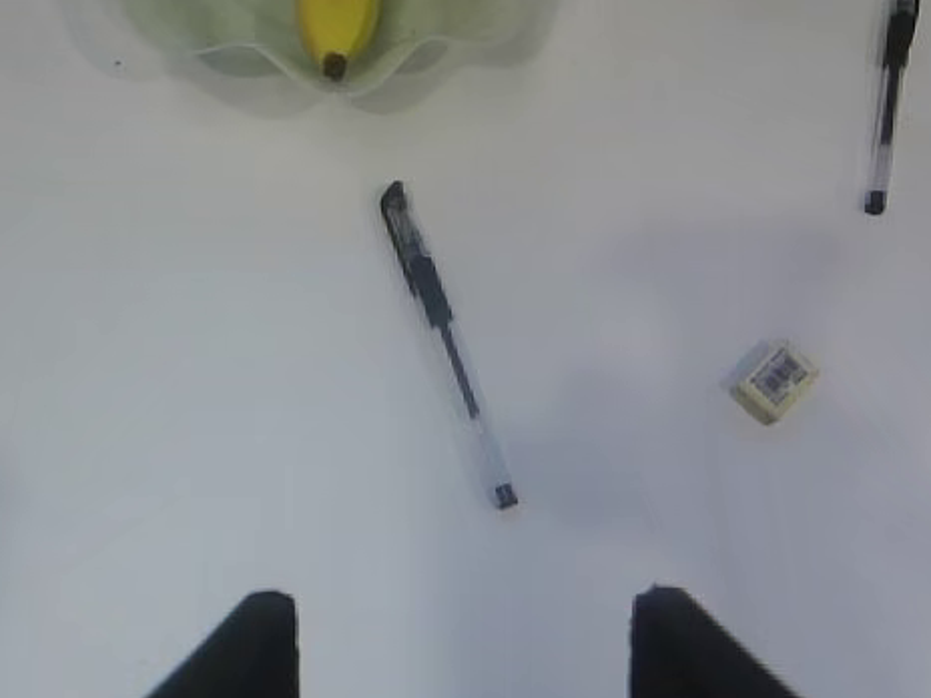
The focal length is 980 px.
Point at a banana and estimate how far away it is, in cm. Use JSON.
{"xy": [338, 1], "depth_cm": 41.3}
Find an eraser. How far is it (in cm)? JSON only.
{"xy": [773, 378], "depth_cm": 42.5}
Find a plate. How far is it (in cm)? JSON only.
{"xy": [468, 35], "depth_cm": 46.5}
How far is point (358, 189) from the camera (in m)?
0.438
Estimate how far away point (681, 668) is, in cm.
9.8
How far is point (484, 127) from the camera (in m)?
0.456
